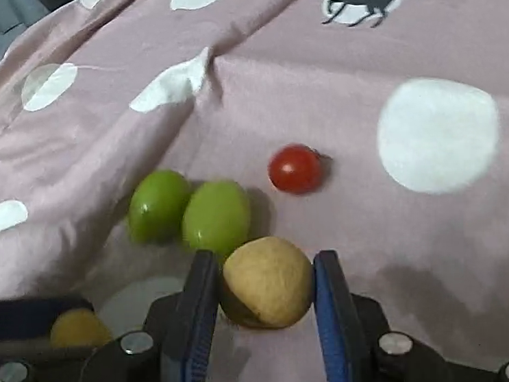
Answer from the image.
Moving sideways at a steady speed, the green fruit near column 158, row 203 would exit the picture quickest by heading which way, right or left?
left

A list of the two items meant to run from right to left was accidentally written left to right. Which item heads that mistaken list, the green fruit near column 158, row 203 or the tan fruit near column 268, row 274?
the green fruit

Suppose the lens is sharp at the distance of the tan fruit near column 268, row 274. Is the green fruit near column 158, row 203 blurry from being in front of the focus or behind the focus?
behind the focus

